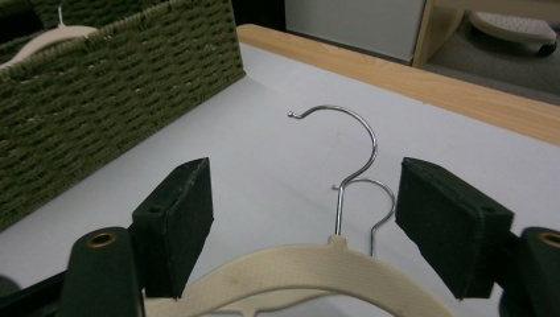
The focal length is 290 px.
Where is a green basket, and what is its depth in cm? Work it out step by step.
Pixel: (91, 95)
Edges: (68, 42), (134, 146)
Apparent size = √((134 - 68)² + (146 - 42)²) = 123 px
Actual size ≈ 11.5 cm
Distance = focal length × actual size / apparent size = 290 × 11.5 / 123 = 27.1 cm
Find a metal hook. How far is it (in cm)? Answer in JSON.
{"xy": [325, 107], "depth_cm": 32.1}
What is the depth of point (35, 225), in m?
0.261
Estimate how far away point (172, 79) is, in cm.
31.9
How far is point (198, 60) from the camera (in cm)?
33.3
